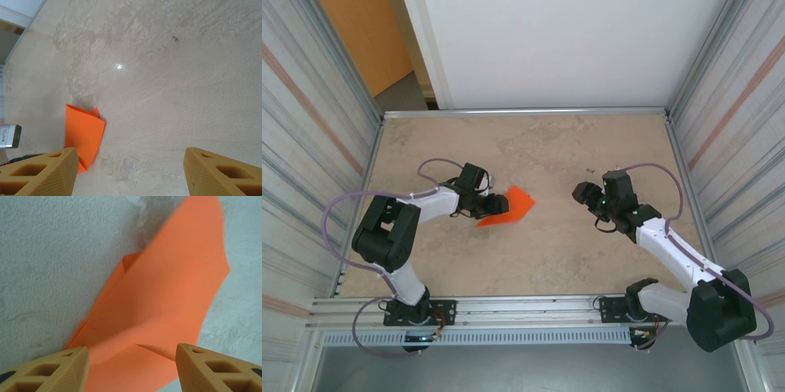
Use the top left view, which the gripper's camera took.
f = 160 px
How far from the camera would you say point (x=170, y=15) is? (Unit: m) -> Around 0.214 m
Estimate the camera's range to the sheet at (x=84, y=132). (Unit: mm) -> Around 304 mm
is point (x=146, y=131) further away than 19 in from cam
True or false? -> False
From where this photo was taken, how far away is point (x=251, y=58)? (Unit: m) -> Around 0.157 m
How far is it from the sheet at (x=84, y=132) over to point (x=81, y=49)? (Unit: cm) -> Around 17.3 cm
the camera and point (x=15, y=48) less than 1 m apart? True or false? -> True
